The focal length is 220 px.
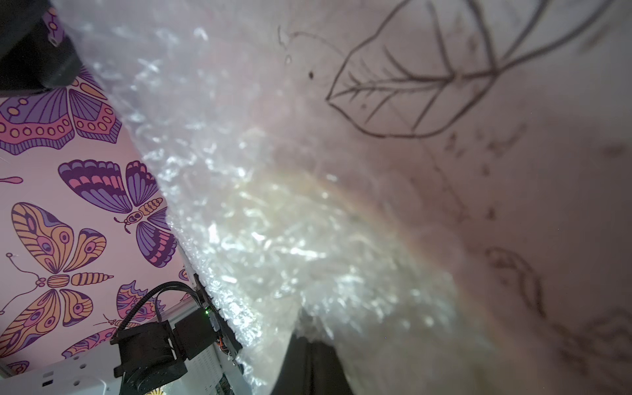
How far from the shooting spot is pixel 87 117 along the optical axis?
17.57 inches

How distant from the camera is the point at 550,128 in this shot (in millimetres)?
36

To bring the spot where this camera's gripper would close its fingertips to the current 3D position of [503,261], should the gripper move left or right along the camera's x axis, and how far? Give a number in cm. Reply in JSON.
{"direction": "right", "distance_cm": 4.0}

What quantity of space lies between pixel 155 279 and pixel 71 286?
0.17 metres

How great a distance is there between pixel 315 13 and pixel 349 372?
0.10 m

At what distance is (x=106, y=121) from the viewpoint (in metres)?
0.47

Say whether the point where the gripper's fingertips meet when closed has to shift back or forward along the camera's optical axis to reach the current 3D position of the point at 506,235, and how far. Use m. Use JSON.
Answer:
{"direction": "back", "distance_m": 0.051}

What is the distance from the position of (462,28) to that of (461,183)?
28mm

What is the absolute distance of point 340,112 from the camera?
6.4 cm

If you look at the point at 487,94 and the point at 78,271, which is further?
the point at 78,271

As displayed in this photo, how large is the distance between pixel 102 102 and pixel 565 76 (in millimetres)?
648

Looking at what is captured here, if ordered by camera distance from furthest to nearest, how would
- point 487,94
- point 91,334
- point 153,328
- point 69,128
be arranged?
point 91,334, point 69,128, point 153,328, point 487,94

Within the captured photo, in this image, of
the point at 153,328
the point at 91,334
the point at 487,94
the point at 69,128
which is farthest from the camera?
the point at 91,334

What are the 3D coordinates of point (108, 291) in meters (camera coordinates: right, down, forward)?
(-0.525, 0.236, 0.573)

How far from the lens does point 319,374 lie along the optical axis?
0.06m

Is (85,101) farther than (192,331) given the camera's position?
Yes

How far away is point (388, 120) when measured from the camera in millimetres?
56

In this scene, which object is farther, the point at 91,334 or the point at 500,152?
the point at 91,334

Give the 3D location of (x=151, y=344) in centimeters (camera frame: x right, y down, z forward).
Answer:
(-25.1, 22.1, 34.8)

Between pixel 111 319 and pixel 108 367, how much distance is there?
0.41 metres

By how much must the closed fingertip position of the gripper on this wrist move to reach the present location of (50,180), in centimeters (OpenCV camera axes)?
(-51.8, -7.6, 34.4)

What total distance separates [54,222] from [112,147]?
182 mm

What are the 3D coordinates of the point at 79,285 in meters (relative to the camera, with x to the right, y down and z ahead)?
(-0.552, 0.205, 0.527)

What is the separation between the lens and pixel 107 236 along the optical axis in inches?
20.94

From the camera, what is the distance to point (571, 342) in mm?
42

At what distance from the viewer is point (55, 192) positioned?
0.45 meters

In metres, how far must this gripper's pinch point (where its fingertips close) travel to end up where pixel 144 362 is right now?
0.38
